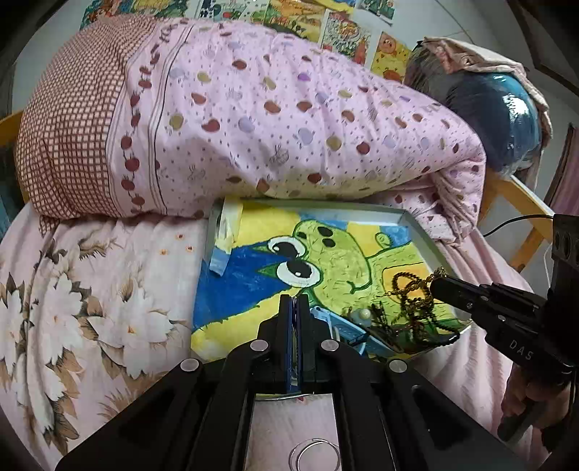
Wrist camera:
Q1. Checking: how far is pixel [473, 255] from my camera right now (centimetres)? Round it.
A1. I'd estimate 38 cm.

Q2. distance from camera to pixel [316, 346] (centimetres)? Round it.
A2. Roughly 8 cm.

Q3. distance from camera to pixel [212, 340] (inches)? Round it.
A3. Approximately 6 in.

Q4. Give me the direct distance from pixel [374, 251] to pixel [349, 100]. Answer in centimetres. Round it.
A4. 23 cm or so.

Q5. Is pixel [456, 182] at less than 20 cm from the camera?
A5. No.

